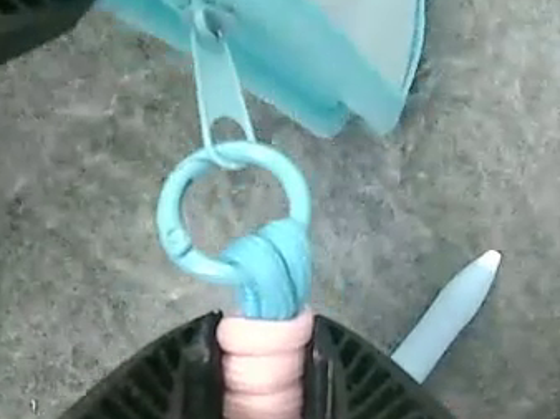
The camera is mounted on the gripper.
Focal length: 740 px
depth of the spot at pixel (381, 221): 0.22 m
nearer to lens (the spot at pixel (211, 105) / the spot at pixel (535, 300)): The spot at pixel (211, 105)
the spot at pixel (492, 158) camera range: 0.22 m
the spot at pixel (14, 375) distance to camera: 0.20 m
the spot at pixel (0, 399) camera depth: 0.20 m
